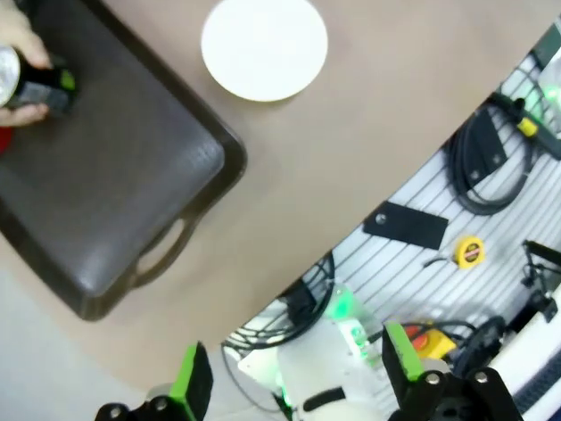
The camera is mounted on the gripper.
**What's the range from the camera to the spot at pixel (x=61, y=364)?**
367mm

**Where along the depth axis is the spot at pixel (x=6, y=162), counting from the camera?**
273mm

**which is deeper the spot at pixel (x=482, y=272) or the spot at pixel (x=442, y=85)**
the spot at pixel (x=482, y=272)

